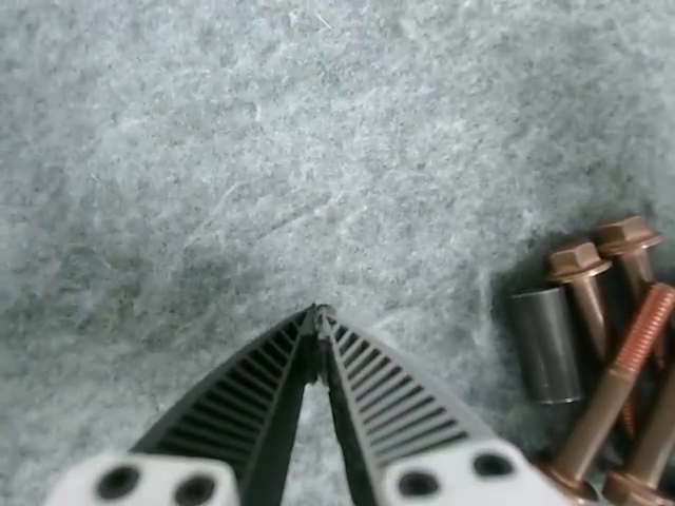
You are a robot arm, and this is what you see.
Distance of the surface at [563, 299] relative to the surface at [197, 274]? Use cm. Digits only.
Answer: 11.4
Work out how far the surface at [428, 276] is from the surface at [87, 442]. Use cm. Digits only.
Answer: 12.3
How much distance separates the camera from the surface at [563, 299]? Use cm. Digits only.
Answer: 14.2
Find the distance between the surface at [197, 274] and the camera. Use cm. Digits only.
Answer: 15.6
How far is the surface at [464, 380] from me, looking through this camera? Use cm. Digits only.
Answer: 15.3
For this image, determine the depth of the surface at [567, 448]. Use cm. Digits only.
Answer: 13.9
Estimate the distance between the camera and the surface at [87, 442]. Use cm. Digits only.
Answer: 15.4
